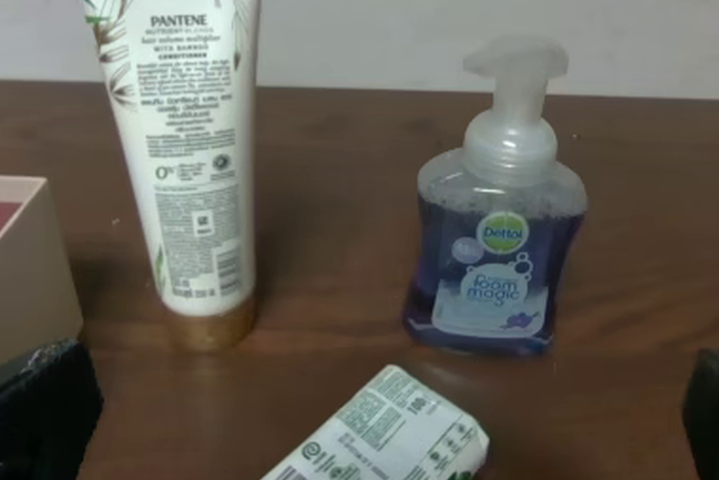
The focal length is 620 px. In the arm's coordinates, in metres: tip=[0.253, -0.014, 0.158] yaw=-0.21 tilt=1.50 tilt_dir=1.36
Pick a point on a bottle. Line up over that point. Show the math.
Bottle: at (503, 198)
Spot straight below the gripper: below the picture
Gap right in the picture ~ 0.053 m
Gap up in the picture ~ 0.167 m
Picture right, in the arm's axes = (cos(yaw), sin(yaw)) = (cos(-0.21), sin(-0.21)) = (0.978, -0.208)
Picture up, in the arm's axes = (-sin(yaw), cos(yaw)) = (0.208, 0.978)
Move = gap right * picture right + gap up * picture up = 0.053 * (0.978, -0.208) + 0.167 * (0.208, 0.978) = (0.087, 0.152) m
Target = tip + move = (0.253, -0.014) + (0.087, 0.152) = (0.340, 0.138) m
Length of the move = sqrt(0.087**2 + 0.152**2) = 0.175 m
Lined up before the move (within 0.02 m)? 0.175 >= 0.02, so no
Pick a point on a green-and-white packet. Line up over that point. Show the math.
Green-and-white packet: at (389, 460)
Spot straight below the gripper: below the picture
Gap right in the picture ~ 0.004 m
Gap up in the picture ~ 0.090 m
Picture right, in the arm's axes = (cos(yaw), sin(yaw)) = (cos(-0.21), sin(-0.21)) = (0.978, -0.208)
Picture up, in the arm's axes = (-sin(yaw), cos(yaw)) = (0.208, 0.978)
Move = gap right * picture right + gap up * picture up = 0.004 * (0.978, -0.208) + 0.090 * (0.208, 0.978) = (0.023, 0.087) m
Target = tip + move = (0.253, -0.014) + (0.023, 0.087) = (0.276, 0.073) m
Length of the move = sqrt(0.023**2 + 0.087**2) = 0.090 m
Lined up before the move (within 0.02 m)? 0.090 >= 0.02, so no
